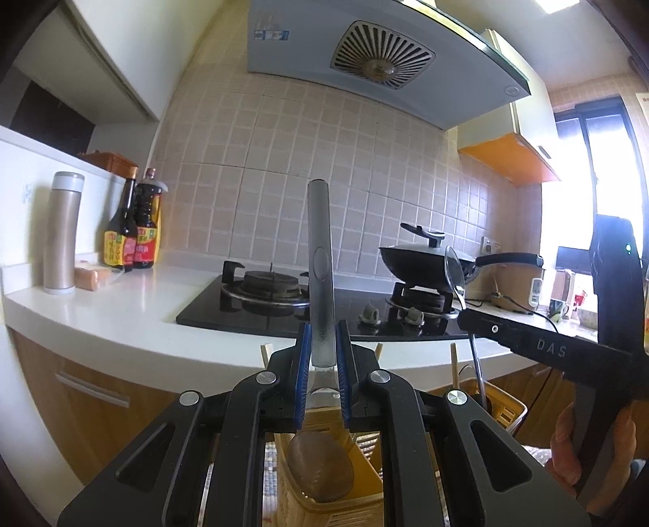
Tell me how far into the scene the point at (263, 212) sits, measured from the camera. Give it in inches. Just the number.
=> 31.4
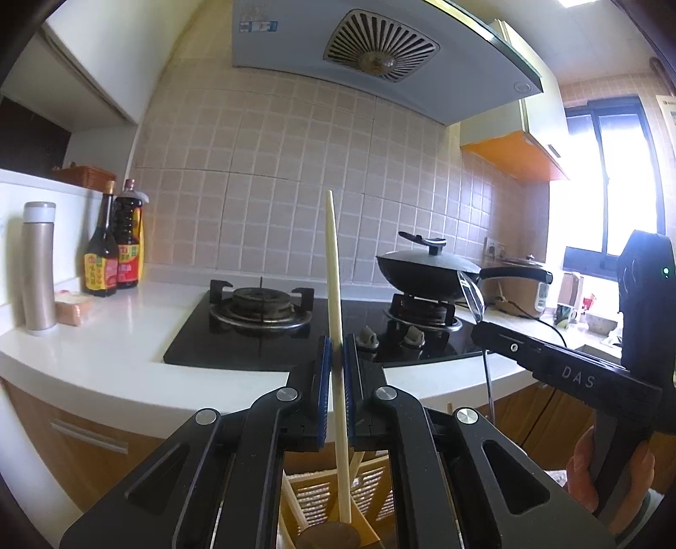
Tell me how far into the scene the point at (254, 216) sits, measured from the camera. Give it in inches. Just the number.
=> 29.7
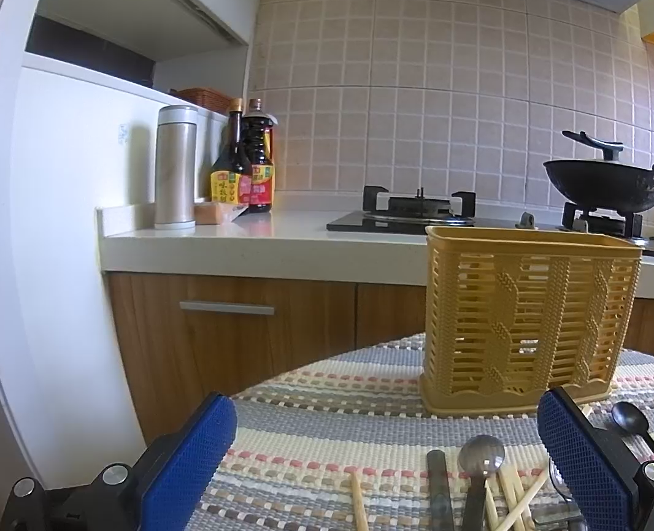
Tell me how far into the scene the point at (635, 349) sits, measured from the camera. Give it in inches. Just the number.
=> 16.3
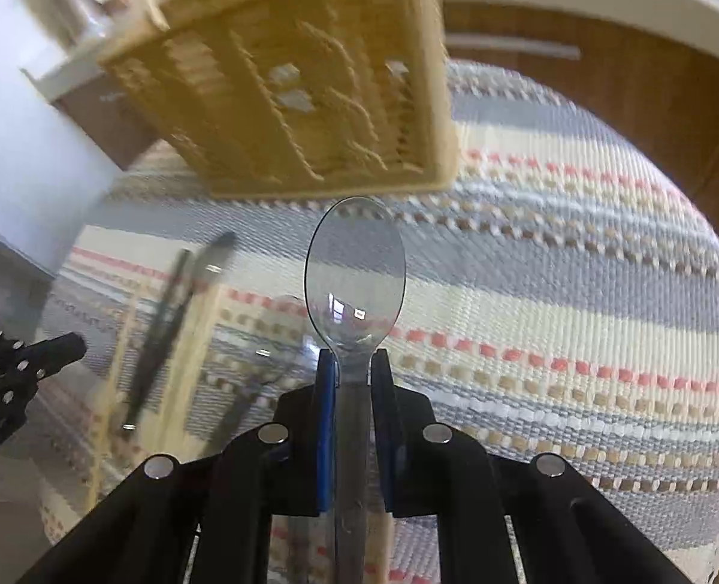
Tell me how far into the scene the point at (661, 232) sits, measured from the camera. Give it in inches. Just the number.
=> 6.7
